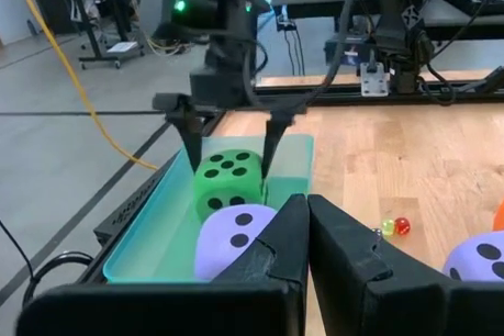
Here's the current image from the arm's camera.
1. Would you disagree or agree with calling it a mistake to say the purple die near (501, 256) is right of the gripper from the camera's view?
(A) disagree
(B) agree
(A)
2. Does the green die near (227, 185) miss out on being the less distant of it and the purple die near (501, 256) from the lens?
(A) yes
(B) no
(A)
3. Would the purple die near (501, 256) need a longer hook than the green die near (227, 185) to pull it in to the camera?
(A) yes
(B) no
(B)
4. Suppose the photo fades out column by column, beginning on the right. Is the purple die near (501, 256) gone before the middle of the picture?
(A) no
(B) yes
(B)
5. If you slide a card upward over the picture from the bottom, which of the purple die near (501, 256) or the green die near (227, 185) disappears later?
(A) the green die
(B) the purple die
(A)
